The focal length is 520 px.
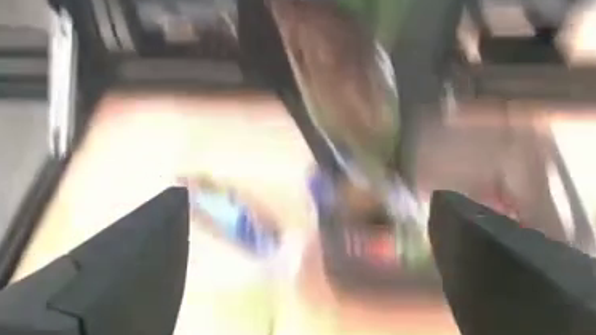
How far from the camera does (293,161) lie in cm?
52.4

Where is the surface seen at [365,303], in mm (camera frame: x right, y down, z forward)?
(53, 109, 427)

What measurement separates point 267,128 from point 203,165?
0.271 feet

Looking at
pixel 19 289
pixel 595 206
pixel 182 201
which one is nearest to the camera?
pixel 19 289

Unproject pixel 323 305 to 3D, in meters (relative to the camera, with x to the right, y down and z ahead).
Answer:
(0.020, 0.110, 0.425)

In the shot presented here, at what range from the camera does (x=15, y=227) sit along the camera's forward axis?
1.548 feet

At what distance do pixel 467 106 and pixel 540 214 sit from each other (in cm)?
17.3

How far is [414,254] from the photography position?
0.392 metres

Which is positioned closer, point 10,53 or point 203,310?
point 203,310

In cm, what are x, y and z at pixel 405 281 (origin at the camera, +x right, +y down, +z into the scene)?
(8.0, 8.6, 40.3)

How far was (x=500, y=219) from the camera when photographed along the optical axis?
9.1cm

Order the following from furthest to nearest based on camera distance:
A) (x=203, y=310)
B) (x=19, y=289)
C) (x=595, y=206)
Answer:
(x=595, y=206)
(x=203, y=310)
(x=19, y=289)

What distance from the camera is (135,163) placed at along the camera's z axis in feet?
1.706

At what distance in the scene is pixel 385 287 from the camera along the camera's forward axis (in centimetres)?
41.2

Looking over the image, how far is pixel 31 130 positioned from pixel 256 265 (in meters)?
0.317

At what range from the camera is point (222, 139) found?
54.4cm

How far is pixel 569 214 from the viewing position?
404 millimetres

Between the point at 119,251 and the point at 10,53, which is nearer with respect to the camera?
the point at 119,251

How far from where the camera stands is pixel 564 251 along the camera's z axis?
80 mm

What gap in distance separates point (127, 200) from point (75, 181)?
0.218 ft

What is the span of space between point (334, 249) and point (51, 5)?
39.9cm

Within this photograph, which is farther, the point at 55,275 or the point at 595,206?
the point at 595,206

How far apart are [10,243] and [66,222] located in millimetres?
51
